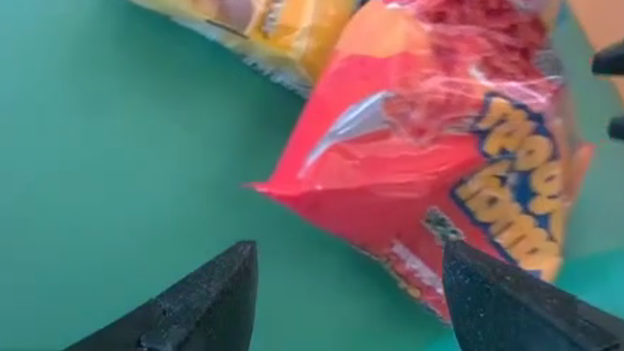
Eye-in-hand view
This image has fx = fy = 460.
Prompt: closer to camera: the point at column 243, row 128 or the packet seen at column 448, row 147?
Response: the packet seen at column 448, row 147

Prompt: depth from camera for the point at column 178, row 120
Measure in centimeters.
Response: 16.1 centimeters

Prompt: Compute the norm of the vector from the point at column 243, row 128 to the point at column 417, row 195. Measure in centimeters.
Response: 6.9 centimeters

